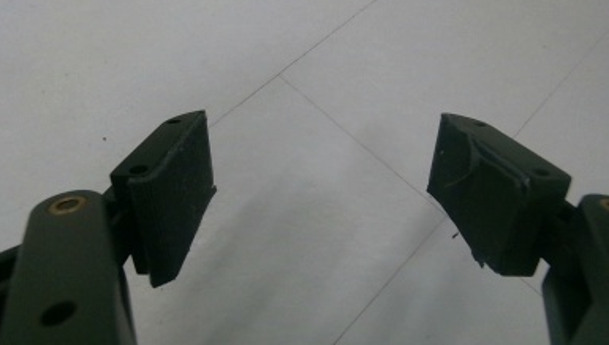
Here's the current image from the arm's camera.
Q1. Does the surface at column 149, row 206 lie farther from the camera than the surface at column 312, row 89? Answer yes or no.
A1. No

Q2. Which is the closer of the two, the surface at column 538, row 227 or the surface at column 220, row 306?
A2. The surface at column 538, row 227

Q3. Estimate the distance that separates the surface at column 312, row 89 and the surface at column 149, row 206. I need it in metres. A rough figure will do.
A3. Approx. 0.09 metres

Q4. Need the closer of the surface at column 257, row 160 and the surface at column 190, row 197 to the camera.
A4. The surface at column 190, row 197

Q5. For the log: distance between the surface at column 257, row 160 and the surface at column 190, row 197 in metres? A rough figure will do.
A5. Approx. 0.05 metres

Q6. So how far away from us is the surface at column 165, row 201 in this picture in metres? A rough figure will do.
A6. Approx. 0.08 metres

